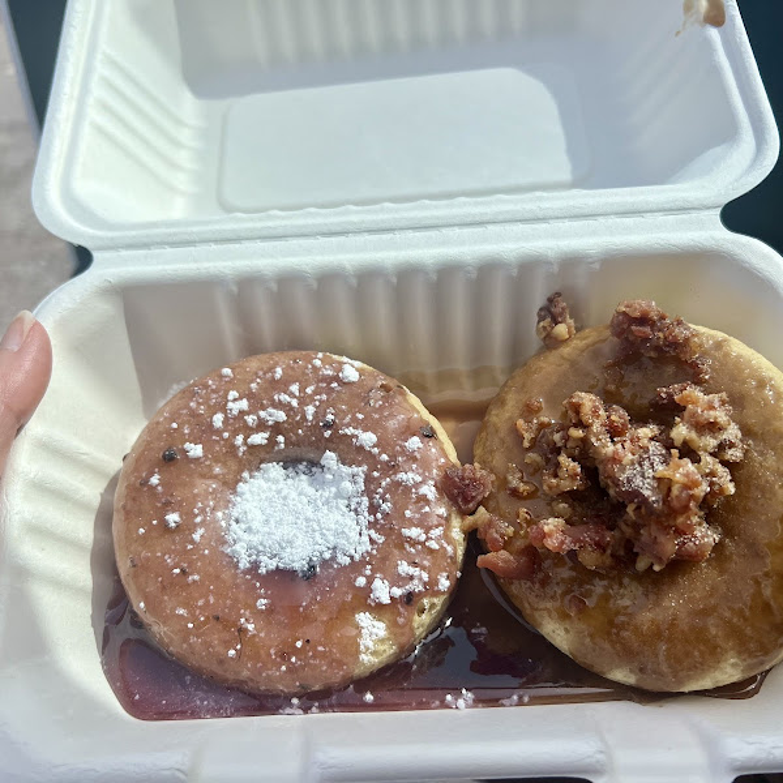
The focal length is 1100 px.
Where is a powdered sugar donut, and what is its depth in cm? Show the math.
Location: (289, 522)
Edges: (124, 582), (456, 462)
Span in pixels = sqrt((456 - 124)^2 + (582 - 462)^2) = 353 px
Physical span ≈ 8.3 cm
Depth = focal length * physical span / span in pixels = 1100 * 8.3 / 353 = 25.9 cm
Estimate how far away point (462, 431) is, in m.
0.303
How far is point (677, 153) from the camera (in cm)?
30.3
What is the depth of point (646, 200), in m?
0.279
